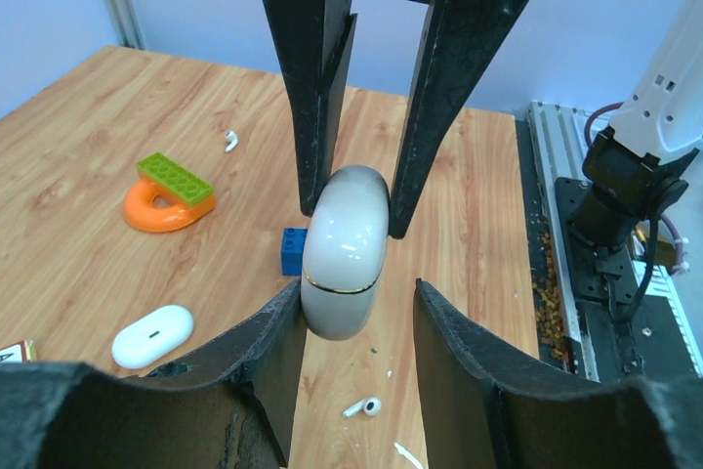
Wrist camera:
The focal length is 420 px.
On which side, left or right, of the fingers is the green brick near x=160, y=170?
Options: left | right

left

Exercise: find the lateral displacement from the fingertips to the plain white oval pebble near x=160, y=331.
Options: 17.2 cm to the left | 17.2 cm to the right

17.2 cm to the left

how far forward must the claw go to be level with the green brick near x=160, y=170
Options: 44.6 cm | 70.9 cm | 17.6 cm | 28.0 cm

28.0 cm

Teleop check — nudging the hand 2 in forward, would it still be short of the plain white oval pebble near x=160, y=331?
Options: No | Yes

Yes

